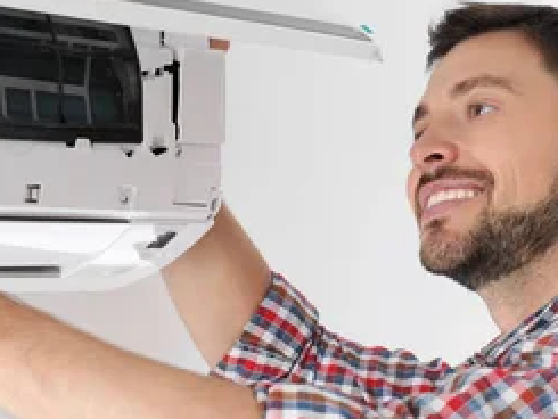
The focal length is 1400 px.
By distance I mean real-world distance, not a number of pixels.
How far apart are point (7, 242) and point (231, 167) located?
0.53 m

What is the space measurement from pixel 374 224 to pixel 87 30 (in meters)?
0.84

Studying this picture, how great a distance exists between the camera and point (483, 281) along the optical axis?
56.9 inches

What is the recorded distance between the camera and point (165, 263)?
1.46 metres

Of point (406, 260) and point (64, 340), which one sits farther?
point (406, 260)

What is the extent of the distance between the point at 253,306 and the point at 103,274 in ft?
0.54

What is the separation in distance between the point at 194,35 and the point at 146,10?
0.13 m

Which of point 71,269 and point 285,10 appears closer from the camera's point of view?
point 285,10

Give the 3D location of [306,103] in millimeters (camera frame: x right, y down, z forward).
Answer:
(37, -142, 1882)

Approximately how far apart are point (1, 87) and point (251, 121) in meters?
0.68

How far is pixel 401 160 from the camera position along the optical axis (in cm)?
202

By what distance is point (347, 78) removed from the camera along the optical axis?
6.36 ft

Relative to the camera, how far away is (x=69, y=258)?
4.63 ft

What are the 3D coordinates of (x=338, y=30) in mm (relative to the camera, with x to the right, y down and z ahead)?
(53, -159, 1248)

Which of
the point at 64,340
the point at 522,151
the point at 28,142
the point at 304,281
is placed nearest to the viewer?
the point at 64,340

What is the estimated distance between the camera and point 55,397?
2.88 ft

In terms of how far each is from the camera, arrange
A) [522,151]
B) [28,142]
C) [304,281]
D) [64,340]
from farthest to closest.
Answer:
[304,281] > [522,151] > [28,142] > [64,340]

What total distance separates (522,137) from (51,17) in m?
0.50

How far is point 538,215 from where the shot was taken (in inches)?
55.3

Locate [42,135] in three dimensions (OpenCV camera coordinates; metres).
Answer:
(-0.20, -0.06, 1.18)

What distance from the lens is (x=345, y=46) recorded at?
1.26 meters

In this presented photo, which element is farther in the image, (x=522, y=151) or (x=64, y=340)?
(x=522, y=151)

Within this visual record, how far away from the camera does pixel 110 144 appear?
4.05 ft
